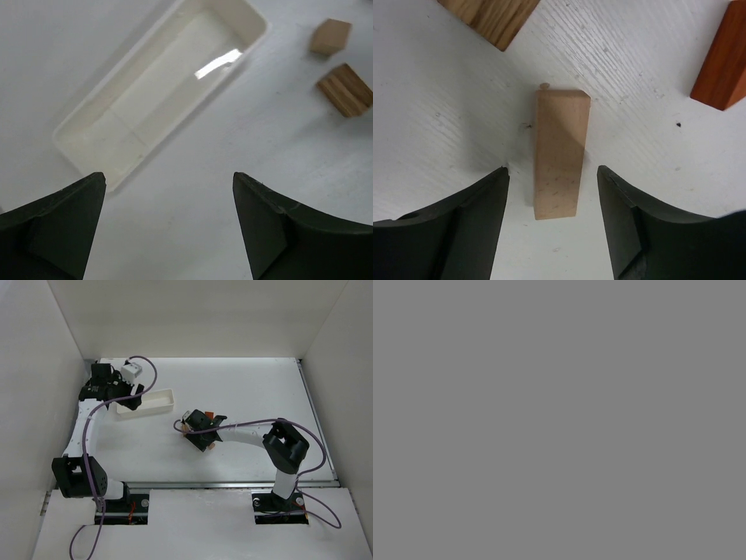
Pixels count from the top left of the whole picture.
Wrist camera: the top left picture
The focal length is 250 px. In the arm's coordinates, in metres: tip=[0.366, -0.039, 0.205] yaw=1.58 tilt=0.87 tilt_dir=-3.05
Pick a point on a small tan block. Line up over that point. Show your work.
Small tan block: at (330, 35)
Going straight down, the gripper lands at: (186, 159)
Offset right in the image ≈ 0.171 m
Offset up in the image ≈ 0.145 m
Image right, in the arm's axes = (cos(yaw), sin(yaw)) = (cos(1.58), sin(1.58)) = (-0.009, 1.000)
Image up, in the arm's axes = (-sin(yaw), cos(yaw)) = (-1.000, -0.009)
Move = offset right · image right + offset up · image up = 0.171 · (-0.009, 1.000) + 0.145 · (-1.000, -0.009) = (-0.147, 0.170) m
Target = tip + move = (0.366, -0.039) + (-0.147, 0.170) = (0.219, 0.131) m
Distance to move = √((-0.147)² + 0.170²) = 0.225 m
Lined up to begin with (within 0.02 m)? 0.225 ≥ 0.02, so no
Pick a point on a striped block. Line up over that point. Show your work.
Striped block: at (347, 90)
Going straight down, the gripper lands at: (186, 159)
Offset right in the image ≈ 0.192 m
Offset up in the image ≈ 0.082 m
Image right, in the arm's axes = (cos(yaw), sin(yaw)) = (cos(1.58), sin(1.58)) = (-0.009, 1.000)
Image up, in the arm's axes = (-sin(yaw), cos(yaw)) = (-1.000, -0.009)
Move = offset right · image right + offset up · image up = 0.192 · (-0.009, 1.000) + 0.082 · (-1.000, -0.009) = (-0.084, 0.191) m
Target = tip + move = (0.366, -0.039) + (-0.084, 0.191) = (0.282, 0.152) m
Distance to move = √((-0.084)² + 0.191²) = 0.209 m
Lined up to begin with (within 0.02 m)? 0.209 ≥ 0.02, so no
